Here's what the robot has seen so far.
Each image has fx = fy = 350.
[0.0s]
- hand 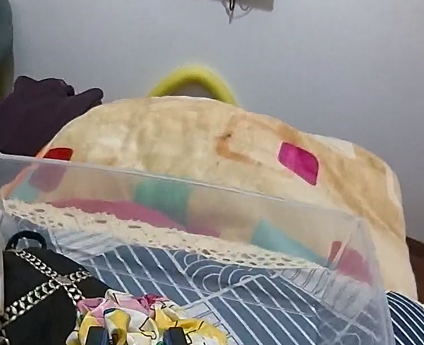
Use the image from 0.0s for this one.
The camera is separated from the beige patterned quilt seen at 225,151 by 0.626m.
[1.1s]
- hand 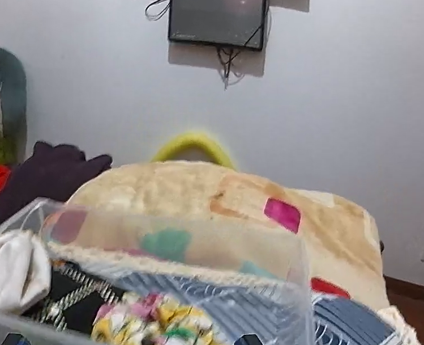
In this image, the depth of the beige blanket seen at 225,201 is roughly 0.750m.
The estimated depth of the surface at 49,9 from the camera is 1.504m.
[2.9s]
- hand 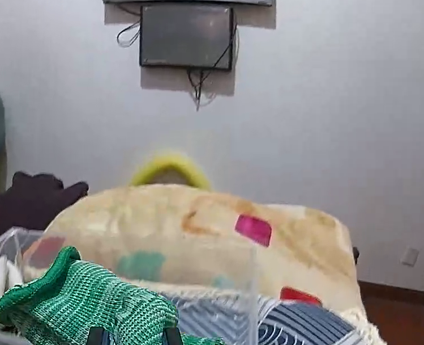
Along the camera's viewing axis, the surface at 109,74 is 1.554m out.
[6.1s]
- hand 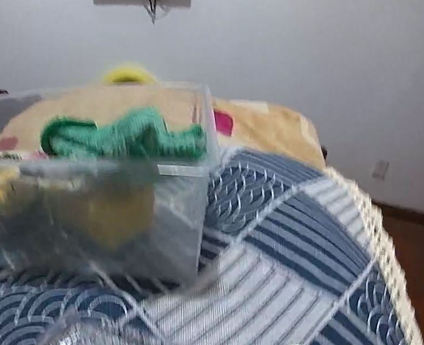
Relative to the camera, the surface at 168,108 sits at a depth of 0.302m.
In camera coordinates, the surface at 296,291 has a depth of 0.172m.
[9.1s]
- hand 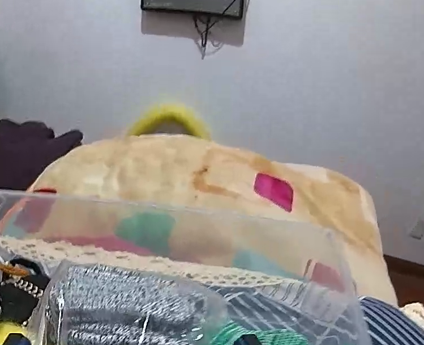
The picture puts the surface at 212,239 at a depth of 0.236m.
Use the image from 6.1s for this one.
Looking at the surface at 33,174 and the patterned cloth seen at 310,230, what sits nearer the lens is the surface at 33,174.
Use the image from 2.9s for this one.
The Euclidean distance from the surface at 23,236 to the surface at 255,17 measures 1.409m.
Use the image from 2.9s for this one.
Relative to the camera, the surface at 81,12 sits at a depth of 1.490m.
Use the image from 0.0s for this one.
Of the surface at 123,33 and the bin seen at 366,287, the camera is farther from the surface at 123,33.
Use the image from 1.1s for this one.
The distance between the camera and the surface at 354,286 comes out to 0.600m.
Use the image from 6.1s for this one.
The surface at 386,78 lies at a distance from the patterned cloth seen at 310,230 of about 1.606m.
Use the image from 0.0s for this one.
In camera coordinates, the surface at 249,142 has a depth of 0.664m.
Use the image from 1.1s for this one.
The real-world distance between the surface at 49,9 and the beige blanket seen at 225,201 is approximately 1.420m.
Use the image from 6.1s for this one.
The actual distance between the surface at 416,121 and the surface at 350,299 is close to 1.775m.
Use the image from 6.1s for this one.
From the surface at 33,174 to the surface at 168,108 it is 0.168m.
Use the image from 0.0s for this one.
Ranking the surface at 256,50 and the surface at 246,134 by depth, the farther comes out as the surface at 256,50.
